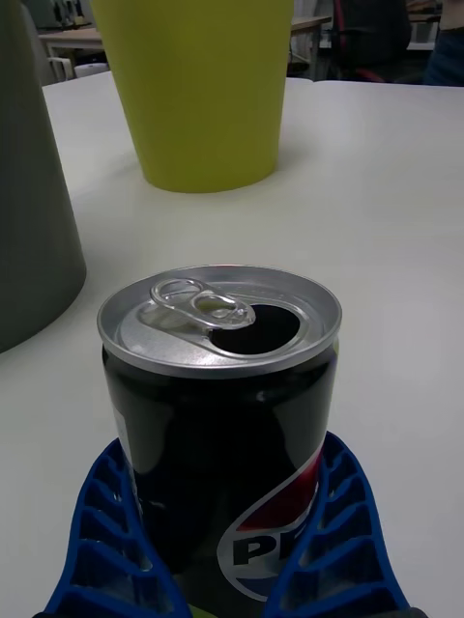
From the look of it, the surface at (x=320, y=10) is 269.9 centimetres from the camera.
From the look of it, the surface at (x=43, y=541) is 14.8 centimetres from the camera.
From the look of it, the surface at (x=38, y=377) is 21.3 centimetres from the camera.
From the look of it, the surface at (x=305, y=113) is 59.1 centimetres from the camera.
From the look of it, the surface at (x=44, y=487) is 16.5 centimetres from the camera.
